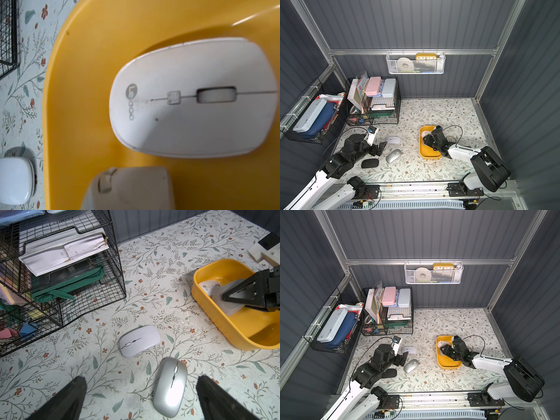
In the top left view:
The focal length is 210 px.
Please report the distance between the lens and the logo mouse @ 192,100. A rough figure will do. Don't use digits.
four inches
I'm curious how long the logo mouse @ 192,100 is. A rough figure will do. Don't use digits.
three inches
